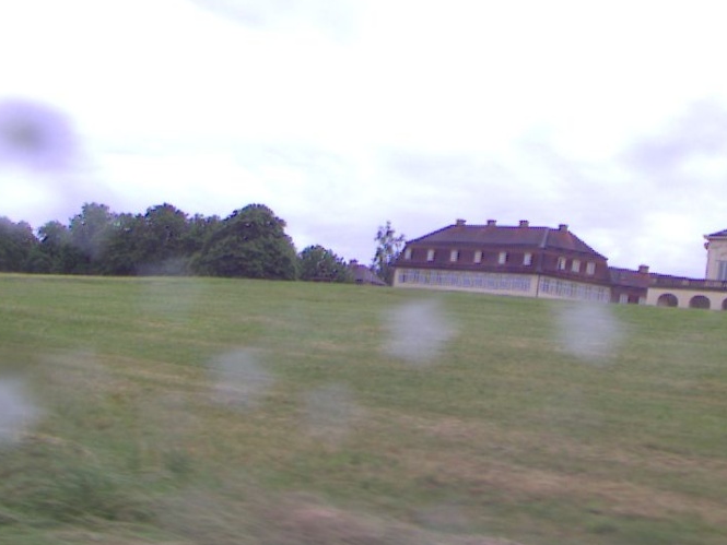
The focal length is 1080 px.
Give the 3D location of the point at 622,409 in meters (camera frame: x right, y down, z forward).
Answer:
(3.39, 1.70, 13.72)

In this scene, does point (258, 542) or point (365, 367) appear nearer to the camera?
point (258, 542)

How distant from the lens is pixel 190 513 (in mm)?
5792

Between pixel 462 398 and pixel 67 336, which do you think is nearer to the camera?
pixel 462 398

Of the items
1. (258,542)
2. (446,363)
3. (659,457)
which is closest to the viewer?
(258,542)

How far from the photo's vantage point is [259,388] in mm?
14916

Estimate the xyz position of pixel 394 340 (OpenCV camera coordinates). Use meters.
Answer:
(0.69, 1.41, 23.00)

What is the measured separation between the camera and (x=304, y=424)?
460 inches

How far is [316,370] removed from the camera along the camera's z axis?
1706cm

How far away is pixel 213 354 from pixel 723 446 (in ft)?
32.9

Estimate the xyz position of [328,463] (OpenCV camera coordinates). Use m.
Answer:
(-0.28, 1.55, 9.03)

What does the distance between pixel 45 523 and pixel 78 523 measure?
0.19 metres

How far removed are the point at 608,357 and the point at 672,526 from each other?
42.8ft

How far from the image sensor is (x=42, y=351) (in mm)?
18895

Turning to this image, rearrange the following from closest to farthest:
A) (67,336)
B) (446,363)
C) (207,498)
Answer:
(207,498) → (446,363) → (67,336)

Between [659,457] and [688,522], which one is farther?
[659,457]

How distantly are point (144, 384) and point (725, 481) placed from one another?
836 cm

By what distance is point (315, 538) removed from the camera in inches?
217

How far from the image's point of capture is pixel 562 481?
357 inches

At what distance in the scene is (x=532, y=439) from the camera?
11.0 m

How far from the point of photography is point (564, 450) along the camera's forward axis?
10.5m

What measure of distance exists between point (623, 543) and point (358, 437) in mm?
4556

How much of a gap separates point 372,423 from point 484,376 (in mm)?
5372
